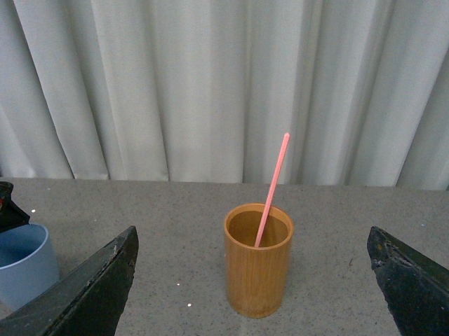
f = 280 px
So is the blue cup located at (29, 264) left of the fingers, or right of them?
Left, as far as I can tell.
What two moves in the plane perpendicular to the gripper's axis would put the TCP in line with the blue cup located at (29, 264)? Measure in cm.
In the end effector's frame, pointing the fingers straight at the blue cup located at (29, 264) calls for a shift of 24.3 cm to the left and 19.3 cm down.
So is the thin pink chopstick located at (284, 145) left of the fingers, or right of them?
Right, as far as I can tell.
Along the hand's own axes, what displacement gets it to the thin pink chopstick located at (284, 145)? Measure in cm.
The gripper should go 6.5 cm to the right, 7.5 cm down and 24.0 cm forward.
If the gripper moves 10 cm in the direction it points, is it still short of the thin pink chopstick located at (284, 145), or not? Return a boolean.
true
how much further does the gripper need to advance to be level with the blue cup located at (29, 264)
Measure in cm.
Approximately 15.4 cm.
